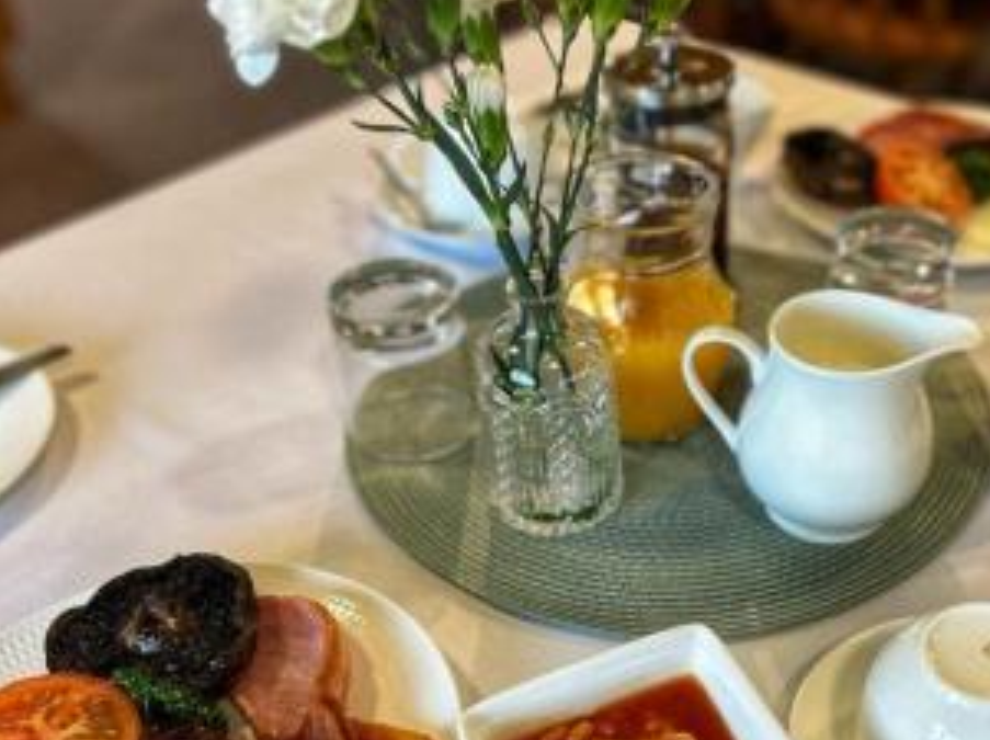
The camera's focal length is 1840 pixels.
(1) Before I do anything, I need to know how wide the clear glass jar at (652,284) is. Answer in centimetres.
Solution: 8.3 centimetres wide.
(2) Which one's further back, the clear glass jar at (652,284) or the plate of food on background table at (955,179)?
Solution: Probably the plate of food on background table.
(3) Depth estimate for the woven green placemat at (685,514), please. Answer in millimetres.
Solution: 966 millimetres from the camera.
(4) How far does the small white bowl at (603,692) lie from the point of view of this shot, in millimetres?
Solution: I'd say 825 millimetres.
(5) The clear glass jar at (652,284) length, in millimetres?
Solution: Estimated 155 millimetres.
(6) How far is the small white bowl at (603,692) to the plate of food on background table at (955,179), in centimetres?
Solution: I'd say 50.7 centimetres.
